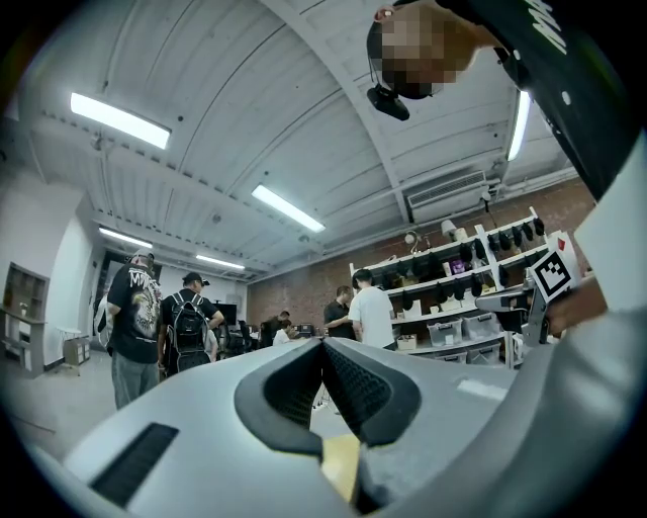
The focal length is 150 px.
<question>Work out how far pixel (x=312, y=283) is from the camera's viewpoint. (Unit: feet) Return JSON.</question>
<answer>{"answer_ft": 12.5}</answer>
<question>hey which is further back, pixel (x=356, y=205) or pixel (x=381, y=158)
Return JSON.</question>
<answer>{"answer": "pixel (x=356, y=205)"}</answer>
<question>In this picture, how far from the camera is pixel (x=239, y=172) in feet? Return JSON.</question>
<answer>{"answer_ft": 5.5}</answer>
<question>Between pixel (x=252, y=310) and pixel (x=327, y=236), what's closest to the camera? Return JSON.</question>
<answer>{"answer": "pixel (x=327, y=236)"}</answer>
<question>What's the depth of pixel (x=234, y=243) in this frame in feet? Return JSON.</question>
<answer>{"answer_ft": 11.1}</answer>
